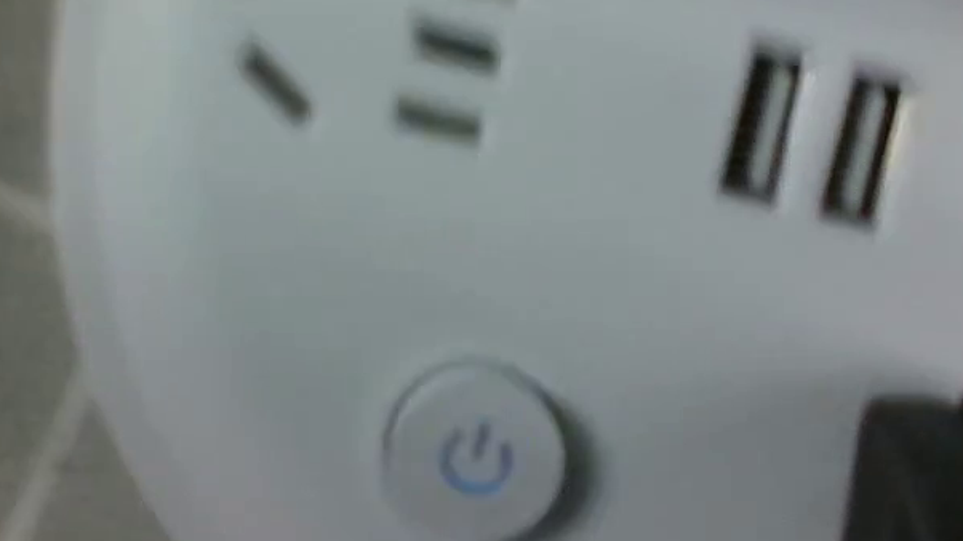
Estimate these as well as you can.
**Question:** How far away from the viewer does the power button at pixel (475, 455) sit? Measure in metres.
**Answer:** 0.127 m.

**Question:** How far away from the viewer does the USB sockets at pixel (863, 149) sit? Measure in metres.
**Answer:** 0.127 m.

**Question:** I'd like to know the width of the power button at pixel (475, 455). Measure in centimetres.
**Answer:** 1.6 cm.

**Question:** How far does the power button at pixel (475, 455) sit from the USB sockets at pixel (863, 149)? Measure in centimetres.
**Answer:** 4.3 cm.

